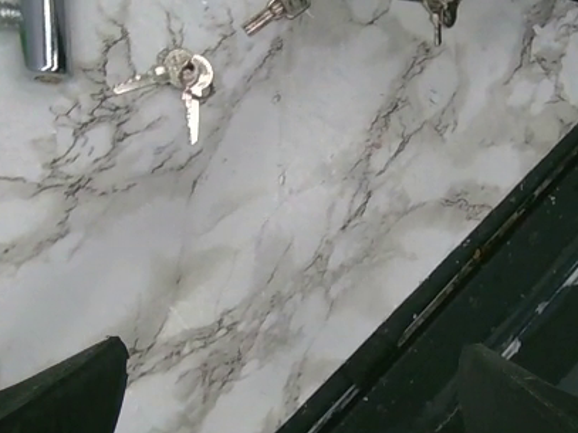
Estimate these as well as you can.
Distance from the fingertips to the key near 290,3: 23 cm.
